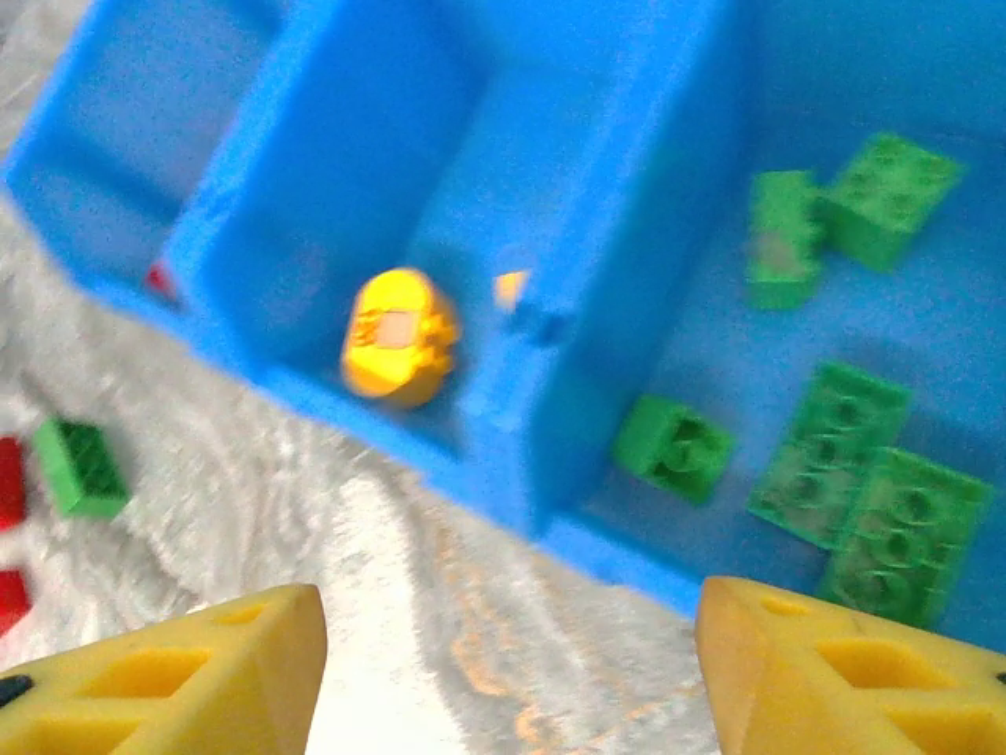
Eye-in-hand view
Operator: To get the green lego at (x=668, y=447) over to the green brick at (x=909, y=530), would it have to go right or left in the image?
Robot: right
Operator: Would the robot find the green lego at (x=668, y=447) too wide for its fingers, which open to 3 in? Yes or no?
Robot: No.
